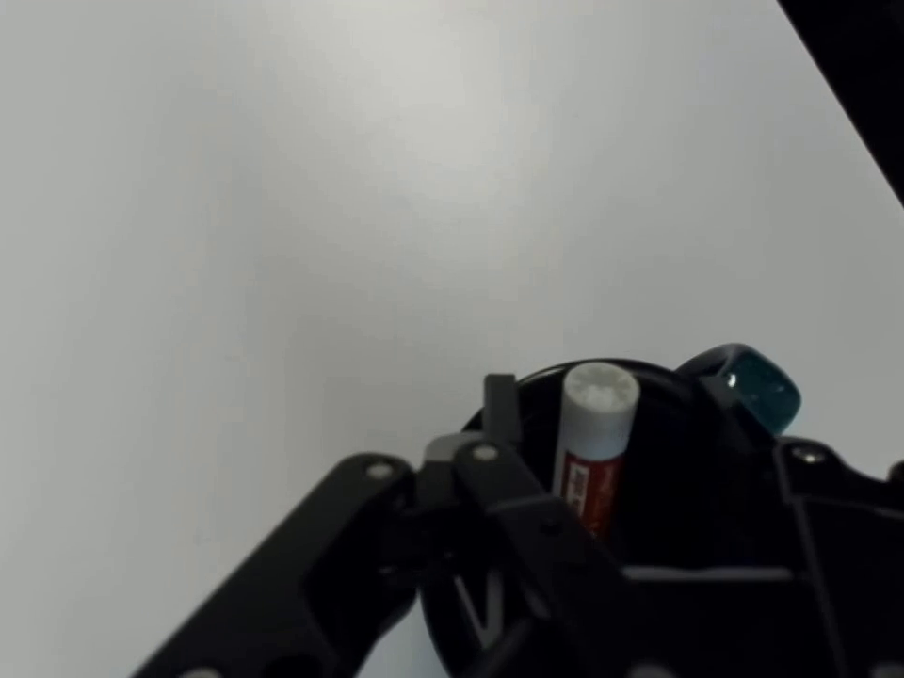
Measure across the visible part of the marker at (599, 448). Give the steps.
Real span ~ 1.7 cm
Edge pixels: (558, 439), (622, 454)
Span in pixels = sqrt((622 - 558)**2 + (454 - 439)**2) = 66 px
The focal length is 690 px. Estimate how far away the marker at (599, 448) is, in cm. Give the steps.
Distance = focal length * real span / span in pixels = 690 * 1.7 / 66 = 17.8 cm
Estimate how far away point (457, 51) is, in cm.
30.0
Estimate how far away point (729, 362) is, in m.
0.214
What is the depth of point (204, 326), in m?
0.274
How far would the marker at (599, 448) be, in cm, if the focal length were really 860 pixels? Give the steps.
Distance = focal length * real span / span in pixels = 860 * 1.7 / 66 = 22.2 cm
